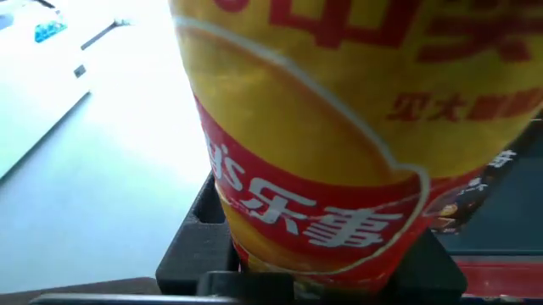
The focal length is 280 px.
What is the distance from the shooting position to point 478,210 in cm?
25.4

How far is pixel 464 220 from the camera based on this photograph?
262mm
